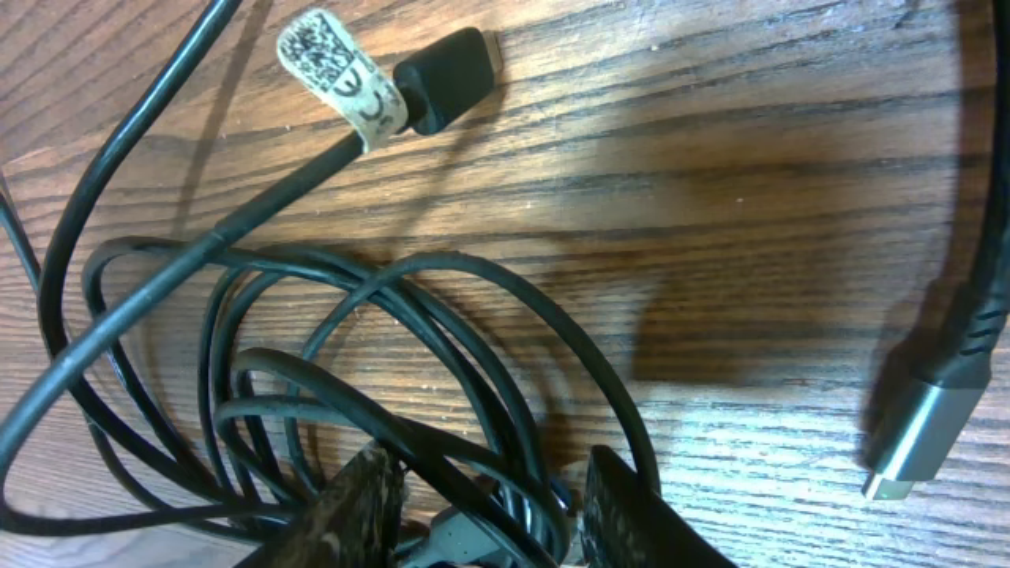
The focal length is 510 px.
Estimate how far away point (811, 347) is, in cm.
9.5
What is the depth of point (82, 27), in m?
0.153
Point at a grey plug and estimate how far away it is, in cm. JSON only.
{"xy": [931, 418], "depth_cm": 8.7}
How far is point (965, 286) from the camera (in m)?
0.083
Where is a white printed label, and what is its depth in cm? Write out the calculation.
Position in the image: (324, 56)
Endpoints: (319, 99), (368, 56)
Apparent size = √((368 - 319)² + (99 - 56)²) = 65 px
Real size ≈ 1.0 cm
Distance = focal length · real size / apparent size = 510 · 1.0 / 65 = 7.8 cm
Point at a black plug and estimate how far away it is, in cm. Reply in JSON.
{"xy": [450, 74], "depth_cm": 9.0}
